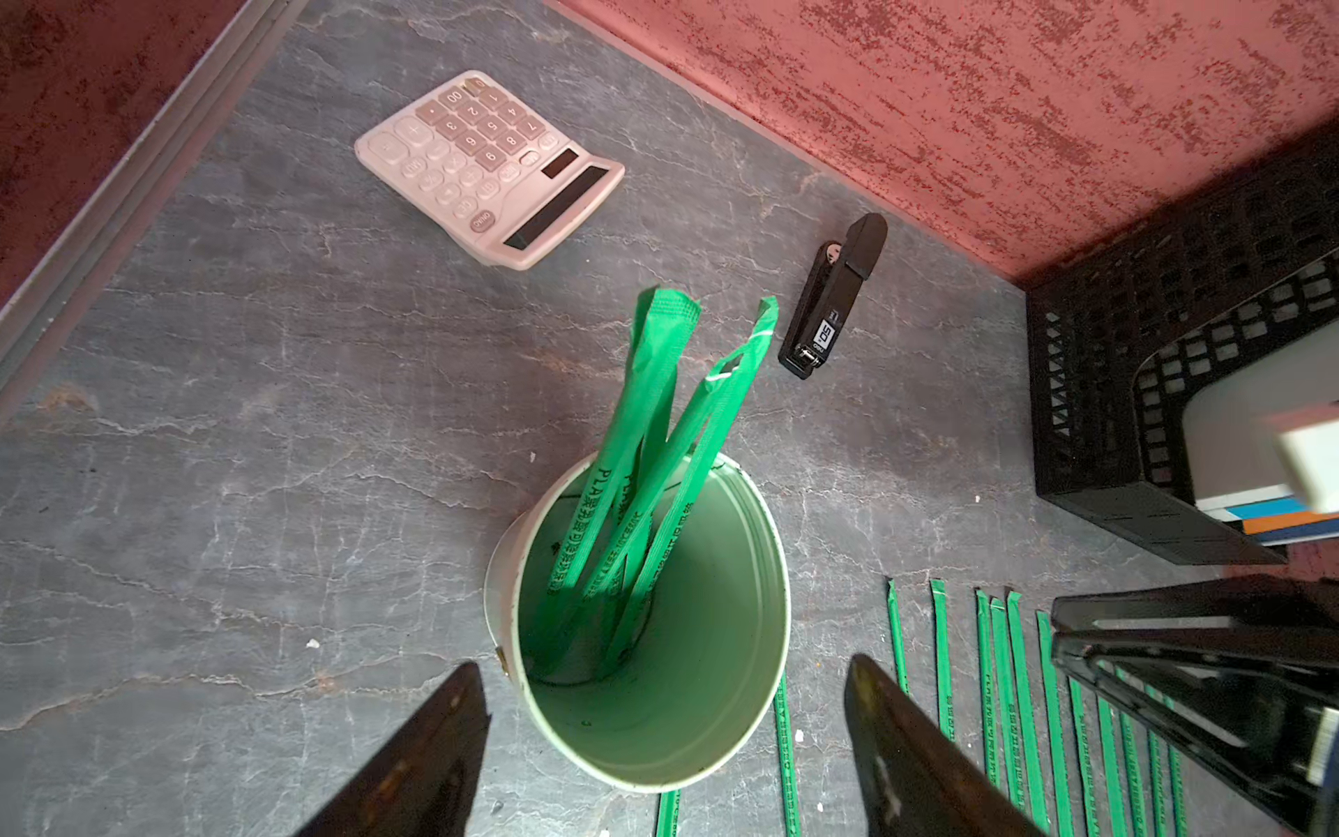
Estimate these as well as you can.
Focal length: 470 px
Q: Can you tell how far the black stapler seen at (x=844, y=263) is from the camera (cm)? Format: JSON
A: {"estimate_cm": 40.6}
